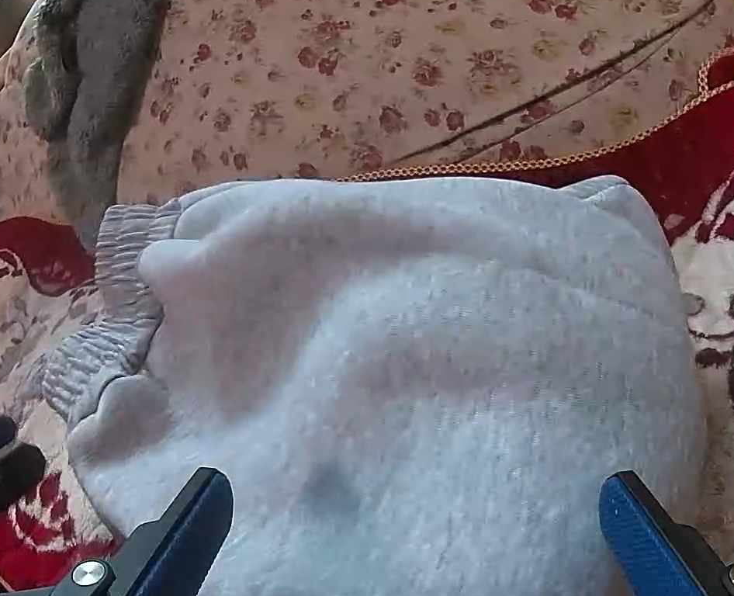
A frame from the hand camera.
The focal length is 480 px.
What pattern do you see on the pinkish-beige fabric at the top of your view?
Small reddish flowers
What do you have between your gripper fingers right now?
Nothing gripped; the fingers are open
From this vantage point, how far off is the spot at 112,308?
22.3 centimetres.
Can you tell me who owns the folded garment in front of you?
I can't tell who owns it from what I see.
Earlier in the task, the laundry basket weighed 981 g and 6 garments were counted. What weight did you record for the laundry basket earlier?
The laundry basket weighed 981 g.
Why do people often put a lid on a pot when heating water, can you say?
A lid traps heat and steam, so the water boils sooner.
